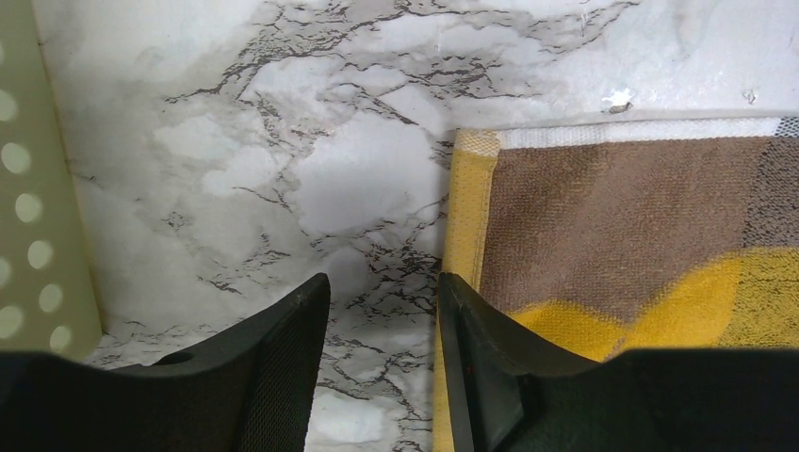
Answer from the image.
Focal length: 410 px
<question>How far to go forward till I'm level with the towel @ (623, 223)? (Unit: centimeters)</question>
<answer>about 1.6 centimeters</answer>
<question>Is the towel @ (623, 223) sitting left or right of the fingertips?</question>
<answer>right</answer>
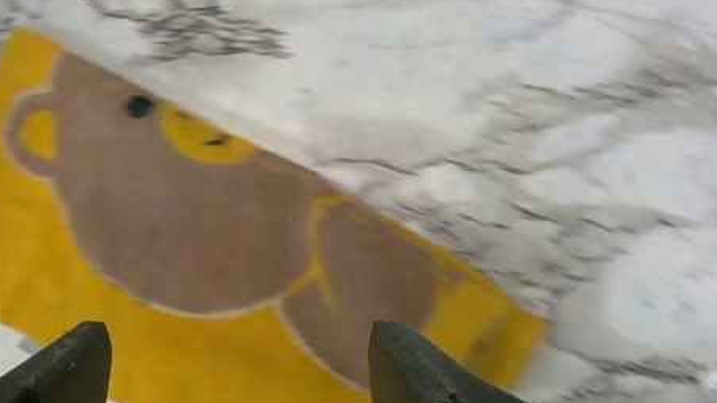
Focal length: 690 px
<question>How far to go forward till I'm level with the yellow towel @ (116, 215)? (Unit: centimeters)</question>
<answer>about 11.0 centimeters</answer>
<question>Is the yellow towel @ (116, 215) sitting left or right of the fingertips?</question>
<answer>left</answer>
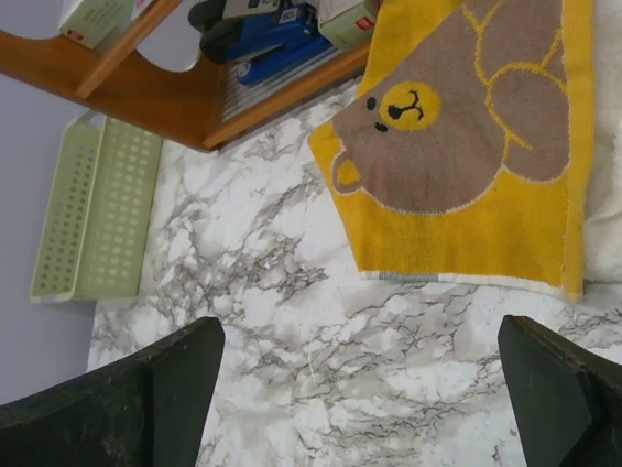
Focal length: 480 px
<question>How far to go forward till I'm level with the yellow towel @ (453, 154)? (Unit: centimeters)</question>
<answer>about 17.8 centimeters</answer>
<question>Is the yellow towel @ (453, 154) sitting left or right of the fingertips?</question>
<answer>right</answer>
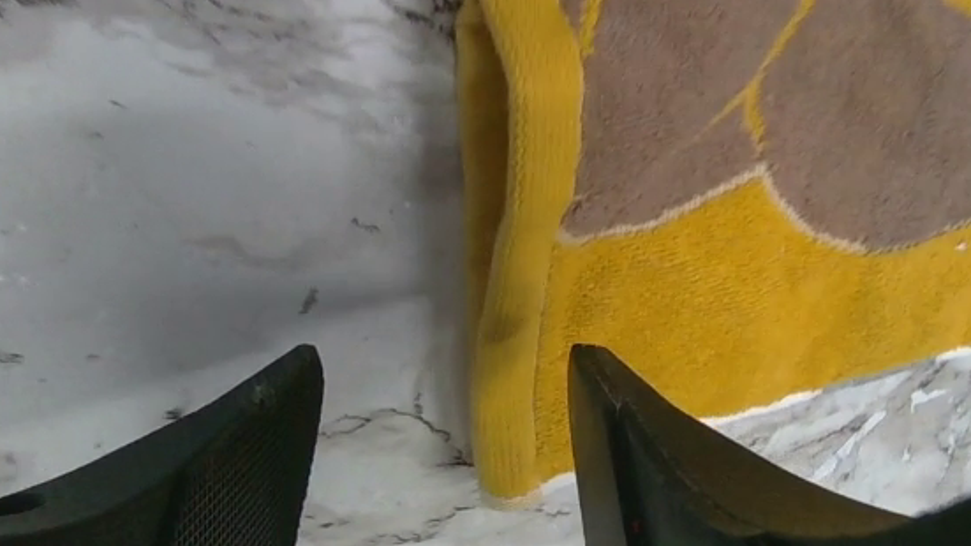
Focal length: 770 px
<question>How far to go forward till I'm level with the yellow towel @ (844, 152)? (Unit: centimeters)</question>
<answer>about 5.8 centimeters</answer>
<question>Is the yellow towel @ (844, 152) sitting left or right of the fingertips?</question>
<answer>right</answer>
